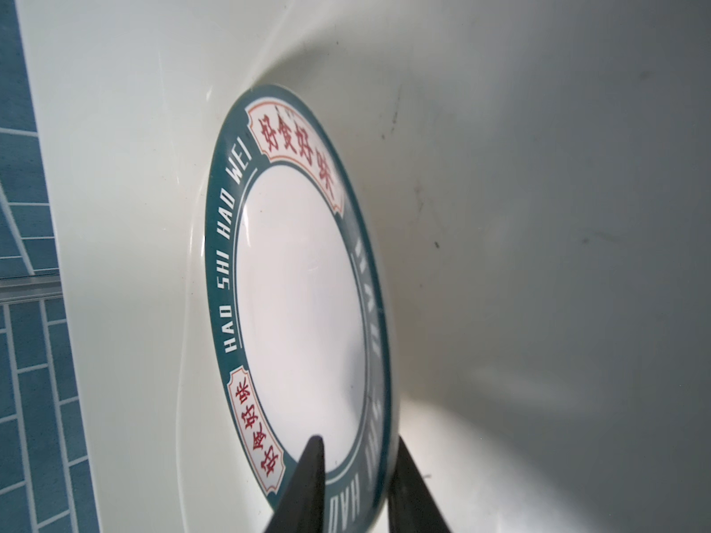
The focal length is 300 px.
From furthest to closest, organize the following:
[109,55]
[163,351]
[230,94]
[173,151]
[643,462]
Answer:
[163,351] → [173,151] → [230,94] → [109,55] → [643,462]

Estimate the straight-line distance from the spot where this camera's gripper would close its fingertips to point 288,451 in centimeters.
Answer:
6.9

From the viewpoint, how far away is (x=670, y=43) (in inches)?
2.20

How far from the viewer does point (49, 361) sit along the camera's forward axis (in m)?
0.486

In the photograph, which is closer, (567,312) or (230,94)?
(567,312)

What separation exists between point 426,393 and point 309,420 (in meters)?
0.064

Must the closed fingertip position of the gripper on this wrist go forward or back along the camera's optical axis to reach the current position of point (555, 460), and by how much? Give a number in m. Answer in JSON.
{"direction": "back", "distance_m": 0.018}

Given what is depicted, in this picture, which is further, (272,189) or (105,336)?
(105,336)

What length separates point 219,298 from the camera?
180mm

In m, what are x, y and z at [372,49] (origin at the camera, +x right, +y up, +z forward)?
(0.005, 0.062, 0.095)

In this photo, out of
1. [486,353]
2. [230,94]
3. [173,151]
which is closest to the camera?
[486,353]

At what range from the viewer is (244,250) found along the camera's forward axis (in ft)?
0.525

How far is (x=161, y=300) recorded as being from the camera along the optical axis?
0.207 metres

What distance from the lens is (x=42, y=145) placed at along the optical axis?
0.144 metres

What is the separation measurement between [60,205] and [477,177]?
8.36 inches

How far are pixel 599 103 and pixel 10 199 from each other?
0.495m

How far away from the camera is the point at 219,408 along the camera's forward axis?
207 mm

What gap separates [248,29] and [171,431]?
9.12 inches

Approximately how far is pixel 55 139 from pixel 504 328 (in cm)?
20.6

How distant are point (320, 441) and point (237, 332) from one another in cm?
10.9

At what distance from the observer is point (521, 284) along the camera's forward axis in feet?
0.250

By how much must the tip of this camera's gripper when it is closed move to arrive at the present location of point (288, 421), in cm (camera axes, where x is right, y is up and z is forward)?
(-3.1, -2.0, 5.6)

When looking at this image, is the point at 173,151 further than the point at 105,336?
No

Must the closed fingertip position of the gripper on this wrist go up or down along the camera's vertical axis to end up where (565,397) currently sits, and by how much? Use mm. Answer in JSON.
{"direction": "up", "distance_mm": 25}

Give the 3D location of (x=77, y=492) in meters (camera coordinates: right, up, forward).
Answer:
(-0.447, -0.339, 0.458)

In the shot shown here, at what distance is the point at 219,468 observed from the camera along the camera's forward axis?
8.00 inches

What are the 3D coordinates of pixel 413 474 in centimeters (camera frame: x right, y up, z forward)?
(1.4, -4.9, 7.4)
